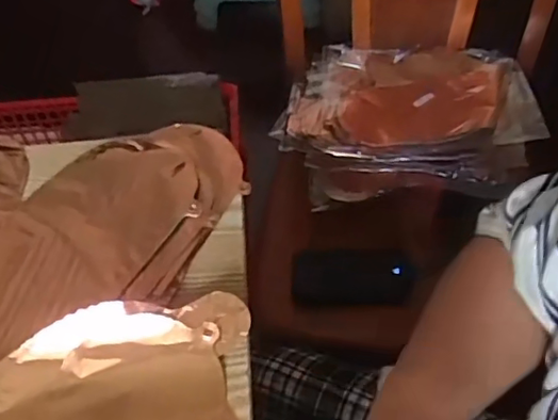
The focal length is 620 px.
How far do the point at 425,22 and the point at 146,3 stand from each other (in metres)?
1.243

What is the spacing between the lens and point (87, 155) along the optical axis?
550mm

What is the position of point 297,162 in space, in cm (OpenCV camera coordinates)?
(2.6, -6.5, 86.7)

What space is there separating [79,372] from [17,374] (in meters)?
0.042

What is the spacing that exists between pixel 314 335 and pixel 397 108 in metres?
0.353

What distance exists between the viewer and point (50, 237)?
1.625 feet

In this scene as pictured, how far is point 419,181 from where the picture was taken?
0.851m

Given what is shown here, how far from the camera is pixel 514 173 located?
0.828m

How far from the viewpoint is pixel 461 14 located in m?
1.017

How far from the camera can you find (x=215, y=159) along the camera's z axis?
0.548 meters

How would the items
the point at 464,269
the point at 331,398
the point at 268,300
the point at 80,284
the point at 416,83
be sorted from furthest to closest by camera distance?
the point at 416,83 → the point at 268,300 → the point at 331,398 → the point at 80,284 → the point at 464,269

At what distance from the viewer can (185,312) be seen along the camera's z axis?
0.426m

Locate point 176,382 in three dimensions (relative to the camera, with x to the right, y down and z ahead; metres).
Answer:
(-0.068, 0.114, 0.406)

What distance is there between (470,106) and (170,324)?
65.0 cm

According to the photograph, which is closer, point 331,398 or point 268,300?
point 331,398

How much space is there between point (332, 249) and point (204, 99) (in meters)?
0.326

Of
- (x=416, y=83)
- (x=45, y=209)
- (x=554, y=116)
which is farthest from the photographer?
(x=554, y=116)

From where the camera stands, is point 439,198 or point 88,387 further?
point 439,198

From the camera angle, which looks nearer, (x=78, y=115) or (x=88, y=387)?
(x=88, y=387)

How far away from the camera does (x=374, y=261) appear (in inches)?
33.21

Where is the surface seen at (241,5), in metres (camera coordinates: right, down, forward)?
(-0.115, -0.629, 1.969)

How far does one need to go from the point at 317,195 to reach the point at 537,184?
0.491 m

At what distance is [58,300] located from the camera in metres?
0.459
